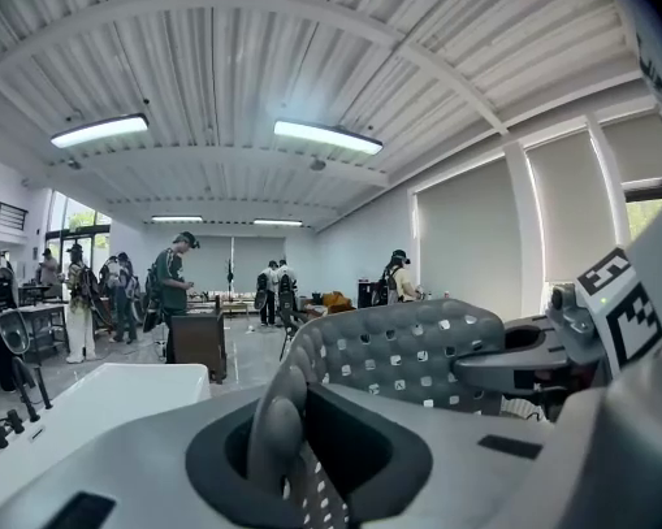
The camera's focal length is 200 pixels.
what's the real distance the spot at (341, 167) to the spot at (160, 300)
Report lengths in m. Answer: 2.97 meters
How far do you reckon the spot at (371, 156) is from the spot at (461, 190) in m? Answer: 1.33 meters
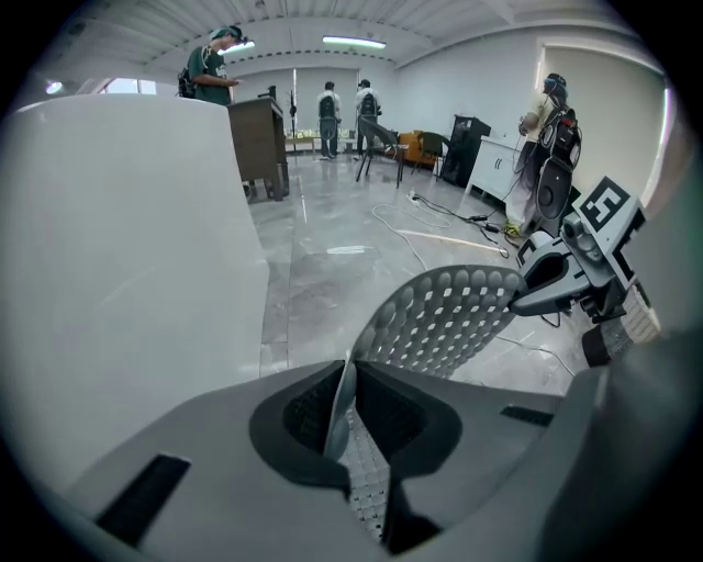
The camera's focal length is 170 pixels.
what's the real distance the spot at (402, 205) to the spot at (354, 217)
Report lengths in m. Answer: 0.47 meters
How far do you reckon the spot at (487, 168) is from the spot at (281, 292) in m? Answer: 2.51 meters
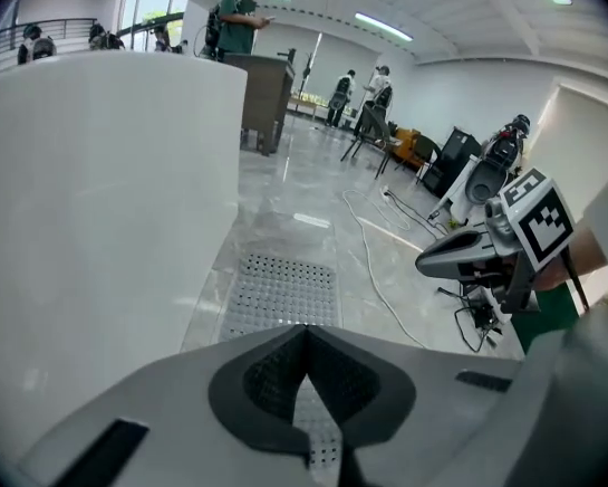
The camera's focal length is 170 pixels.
what's the real distance the spot at (455, 304) to the spot at (320, 95)
Report lengths in m. Answer: 5.50 meters
How far do you reckon the spot at (378, 259) is from the spot at (375, 332) in m? Answer: 0.38 meters
